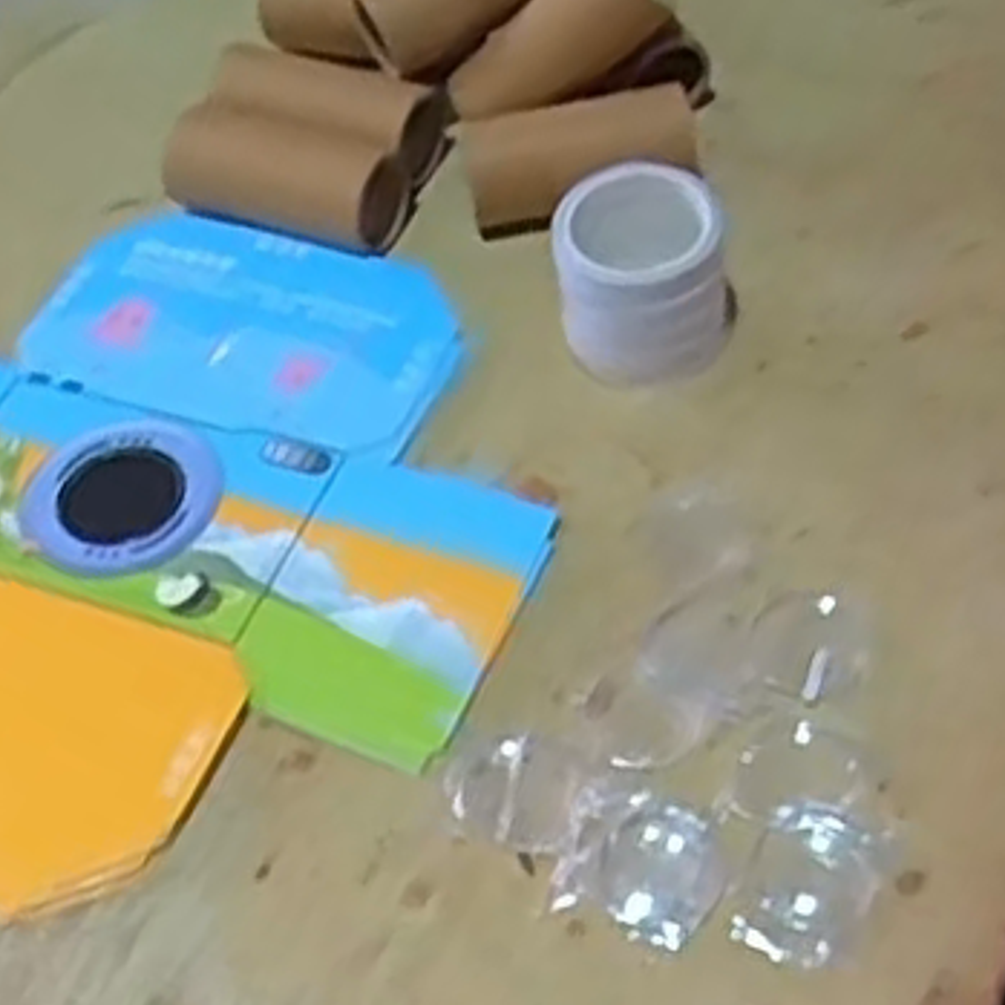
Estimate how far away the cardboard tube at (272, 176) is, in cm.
51.7
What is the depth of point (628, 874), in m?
0.389
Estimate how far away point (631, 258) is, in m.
0.453
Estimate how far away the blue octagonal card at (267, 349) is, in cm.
50.3
